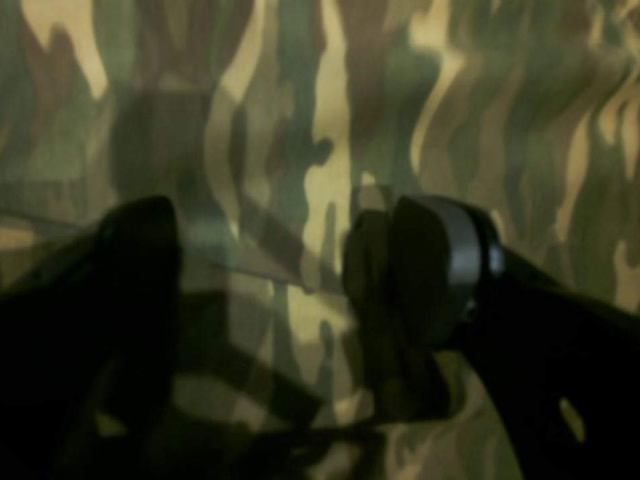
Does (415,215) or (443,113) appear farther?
(443,113)

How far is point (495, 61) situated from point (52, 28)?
14.3 cm

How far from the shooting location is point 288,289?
10.7cm

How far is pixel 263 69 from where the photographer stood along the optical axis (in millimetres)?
107

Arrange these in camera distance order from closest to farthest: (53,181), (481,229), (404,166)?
(481,229) < (53,181) < (404,166)

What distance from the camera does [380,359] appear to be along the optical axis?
0.111 m

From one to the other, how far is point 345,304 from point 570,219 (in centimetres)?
8.6

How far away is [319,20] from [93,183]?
8.7cm

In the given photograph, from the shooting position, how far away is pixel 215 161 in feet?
0.335

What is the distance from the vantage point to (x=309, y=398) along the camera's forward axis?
4.17 inches

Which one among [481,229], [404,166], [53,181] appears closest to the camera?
[481,229]

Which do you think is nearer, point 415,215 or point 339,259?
point 415,215

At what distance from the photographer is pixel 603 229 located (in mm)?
135

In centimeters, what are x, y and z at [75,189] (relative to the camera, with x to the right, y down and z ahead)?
(-6.7, -1.4, 9.4)

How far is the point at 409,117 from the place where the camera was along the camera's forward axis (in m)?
0.118

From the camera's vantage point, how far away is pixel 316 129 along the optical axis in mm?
110

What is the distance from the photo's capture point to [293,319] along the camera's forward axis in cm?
10.6

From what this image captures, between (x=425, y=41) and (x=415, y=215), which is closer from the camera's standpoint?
(x=415, y=215)

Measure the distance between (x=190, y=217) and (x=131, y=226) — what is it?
0.084ft

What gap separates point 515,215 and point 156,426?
12.8 cm

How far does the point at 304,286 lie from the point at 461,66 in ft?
0.311

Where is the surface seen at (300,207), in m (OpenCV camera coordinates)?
(-0.006, -0.010, 0.109)

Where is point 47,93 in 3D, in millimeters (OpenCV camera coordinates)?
(-74, -40, 93)
